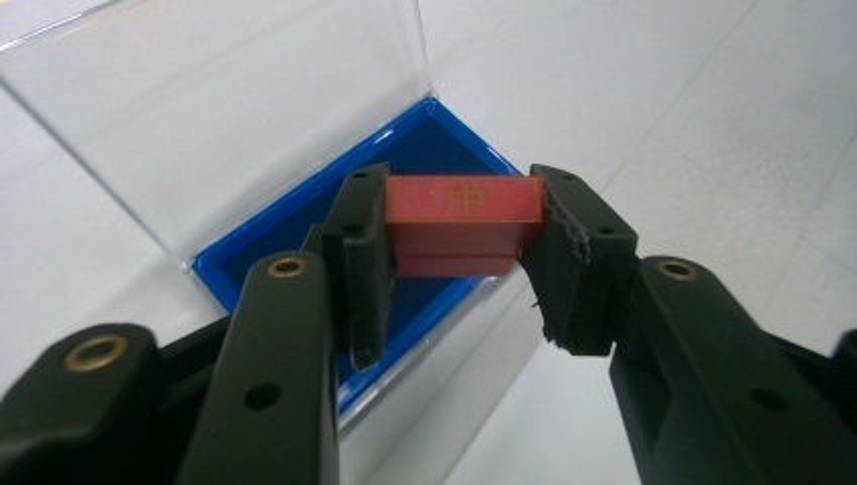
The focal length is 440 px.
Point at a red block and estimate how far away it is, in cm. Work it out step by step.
Pixel: (465, 219)
Edge pixels: (389, 226), (540, 226)
Apparent span = 540 - 389 = 151 px
Physical span: about 2.9 cm
Distance from the camera = focal length * physical span / apparent span = 440 * 2.9 / 151 = 8.5 cm
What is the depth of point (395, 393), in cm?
16.9
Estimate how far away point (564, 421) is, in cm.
17.2
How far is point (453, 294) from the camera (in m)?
0.173
